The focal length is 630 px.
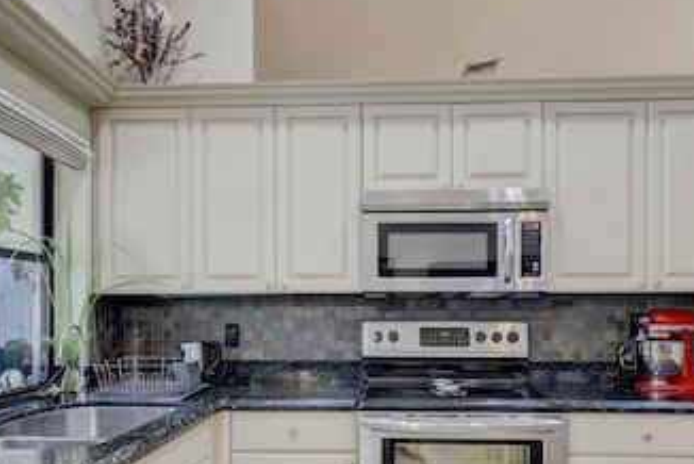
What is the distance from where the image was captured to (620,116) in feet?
8.94

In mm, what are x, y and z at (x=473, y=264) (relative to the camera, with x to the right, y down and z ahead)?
(521, 146, 2609)

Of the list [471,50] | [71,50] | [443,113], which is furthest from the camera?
[471,50]

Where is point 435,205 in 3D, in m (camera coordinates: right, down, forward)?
(0.36, -0.10, 2.64)

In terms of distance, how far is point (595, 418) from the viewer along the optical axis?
229 centimetres

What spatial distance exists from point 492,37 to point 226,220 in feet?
5.66

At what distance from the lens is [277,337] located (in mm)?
2974

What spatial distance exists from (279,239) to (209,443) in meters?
0.92

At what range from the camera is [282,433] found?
2355 mm

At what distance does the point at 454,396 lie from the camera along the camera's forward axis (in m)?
2.46

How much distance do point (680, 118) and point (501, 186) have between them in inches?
30.7

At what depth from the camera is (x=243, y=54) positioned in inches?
118

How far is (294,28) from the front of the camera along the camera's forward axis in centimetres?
351

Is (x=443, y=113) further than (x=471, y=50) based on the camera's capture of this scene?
No

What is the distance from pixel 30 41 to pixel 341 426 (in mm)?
1694

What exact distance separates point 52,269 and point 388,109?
156cm

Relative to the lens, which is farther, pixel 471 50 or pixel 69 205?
pixel 471 50

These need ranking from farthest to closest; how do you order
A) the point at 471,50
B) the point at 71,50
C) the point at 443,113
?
the point at 471,50 > the point at 443,113 > the point at 71,50

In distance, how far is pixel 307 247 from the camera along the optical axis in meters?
2.74

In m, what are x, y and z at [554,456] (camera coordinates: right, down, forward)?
(0.77, 0.83, 2.24)

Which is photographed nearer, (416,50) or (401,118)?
(401,118)

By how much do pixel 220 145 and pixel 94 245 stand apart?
0.69m

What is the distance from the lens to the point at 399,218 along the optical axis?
266cm
